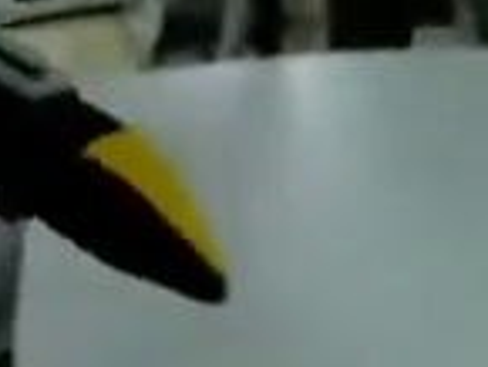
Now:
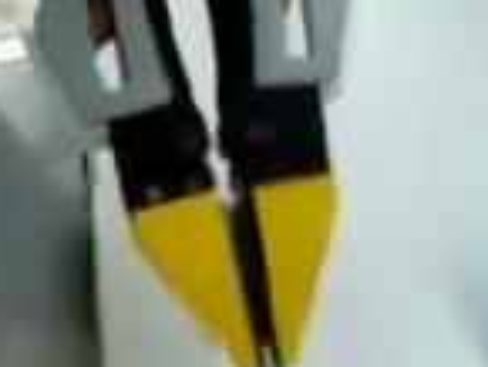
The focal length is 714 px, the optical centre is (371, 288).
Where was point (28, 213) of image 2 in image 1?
out of view
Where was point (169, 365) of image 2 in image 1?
out of view
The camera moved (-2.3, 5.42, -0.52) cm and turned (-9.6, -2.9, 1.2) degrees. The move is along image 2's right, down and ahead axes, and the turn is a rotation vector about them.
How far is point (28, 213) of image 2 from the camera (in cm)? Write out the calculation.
Match in image 1: out of view, so can't triangulate
Estimated depth ≈ 27.2 cm
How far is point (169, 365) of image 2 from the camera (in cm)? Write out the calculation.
Match in image 1: out of view, so can't triangulate
Estimated depth ≈ 23.2 cm
